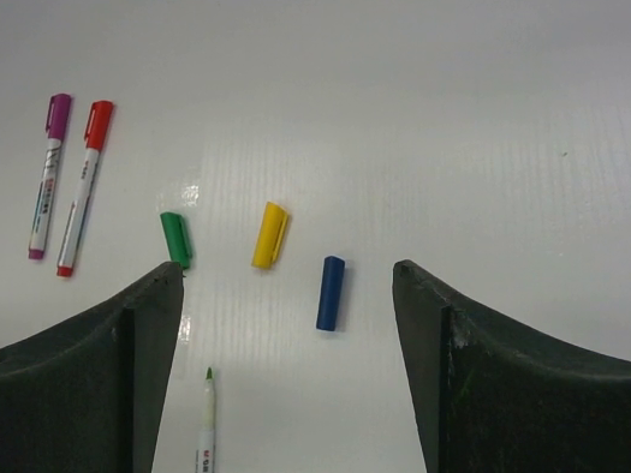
If you stood in front of the camera looking at it, would the green cap @ 174,226 be on your right?
(A) no
(B) yes
Answer:
B
From the camera's angle, does the yellow cap @ 275,217 head right if it's pushed at the green cap @ 174,226?
(A) no
(B) yes
Answer:
A
If the wrist rolled 180 degrees so the camera is upside down, would the red cap @ 96,130 show up to the right or left of the yellow cap @ 275,217?
(A) right
(B) left
Answer:
A
From the camera's view, which side of the white pen @ 206,448 should you push, right or left, to slide it toward the red cap @ 96,130?
(A) right
(B) left
Answer:
A
